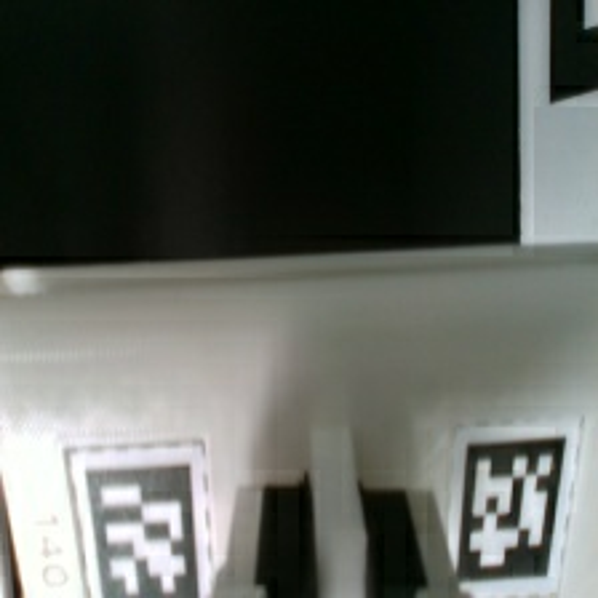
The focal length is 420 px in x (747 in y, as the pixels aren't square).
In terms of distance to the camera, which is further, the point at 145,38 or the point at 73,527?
the point at 145,38

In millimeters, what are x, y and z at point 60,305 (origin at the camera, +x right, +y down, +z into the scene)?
(-44, 1, 76)

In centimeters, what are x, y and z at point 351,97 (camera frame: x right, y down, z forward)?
(1.6, -3.7, 14.0)

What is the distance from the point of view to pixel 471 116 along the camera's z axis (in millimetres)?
145

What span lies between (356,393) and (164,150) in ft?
0.284

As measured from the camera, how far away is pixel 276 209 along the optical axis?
143 millimetres

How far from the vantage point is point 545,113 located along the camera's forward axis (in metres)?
0.149

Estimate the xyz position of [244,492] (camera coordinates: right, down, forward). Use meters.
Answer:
(-0.011, 0.022, 0.082)

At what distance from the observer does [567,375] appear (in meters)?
0.082

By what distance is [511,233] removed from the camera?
15.3 centimetres

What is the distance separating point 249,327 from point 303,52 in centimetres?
7.6

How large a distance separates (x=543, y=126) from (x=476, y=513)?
9.9 centimetres

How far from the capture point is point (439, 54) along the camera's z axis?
141 millimetres

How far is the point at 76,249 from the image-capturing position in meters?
0.138

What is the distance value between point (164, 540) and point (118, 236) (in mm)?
74

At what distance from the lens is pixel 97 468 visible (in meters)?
0.082

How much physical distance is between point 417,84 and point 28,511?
0.416 feet

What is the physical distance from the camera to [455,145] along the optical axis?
14.6cm

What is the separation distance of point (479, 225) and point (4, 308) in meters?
0.140

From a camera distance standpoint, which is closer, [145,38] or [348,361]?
[348,361]

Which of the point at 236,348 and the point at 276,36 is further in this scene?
the point at 276,36
